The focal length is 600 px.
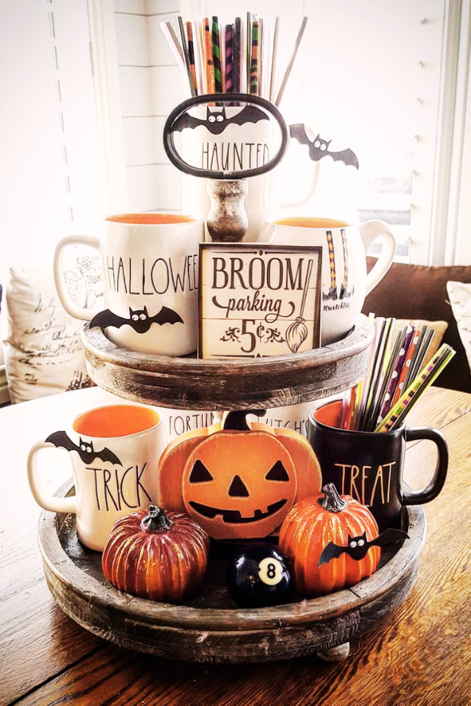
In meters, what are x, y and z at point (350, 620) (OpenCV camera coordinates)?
(0.11, 0.24, 0.55)

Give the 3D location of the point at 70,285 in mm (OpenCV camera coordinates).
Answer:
(-610, -249, 2234)

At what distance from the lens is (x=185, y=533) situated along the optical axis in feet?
1.98

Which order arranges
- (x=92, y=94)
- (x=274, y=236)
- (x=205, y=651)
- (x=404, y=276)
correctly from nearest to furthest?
1. (x=205, y=651)
2. (x=274, y=236)
3. (x=404, y=276)
4. (x=92, y=94)

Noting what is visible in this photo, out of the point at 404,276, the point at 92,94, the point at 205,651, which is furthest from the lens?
the point at 92,94

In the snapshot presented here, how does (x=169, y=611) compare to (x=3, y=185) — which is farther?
(x=3, y=185)

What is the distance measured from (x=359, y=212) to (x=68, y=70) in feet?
4.41

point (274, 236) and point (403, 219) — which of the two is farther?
point (403, 219)

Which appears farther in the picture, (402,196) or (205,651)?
(402,196)

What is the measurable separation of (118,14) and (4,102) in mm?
745

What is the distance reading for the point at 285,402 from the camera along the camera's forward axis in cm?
57

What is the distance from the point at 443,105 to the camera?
2100 mm

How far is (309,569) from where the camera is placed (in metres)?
0.58

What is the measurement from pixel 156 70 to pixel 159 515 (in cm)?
270

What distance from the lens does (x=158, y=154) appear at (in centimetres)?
296

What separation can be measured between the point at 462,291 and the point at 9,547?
1538mm

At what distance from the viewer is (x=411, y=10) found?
2068 millimetres

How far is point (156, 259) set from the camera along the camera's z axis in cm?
59

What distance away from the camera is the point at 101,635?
565 mm

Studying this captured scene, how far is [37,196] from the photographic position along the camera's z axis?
2.46 meters

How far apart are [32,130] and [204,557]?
2231 millimetres

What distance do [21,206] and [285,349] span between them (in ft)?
6.85

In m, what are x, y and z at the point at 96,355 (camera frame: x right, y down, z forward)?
(-0.14, 0.00, 0.61)
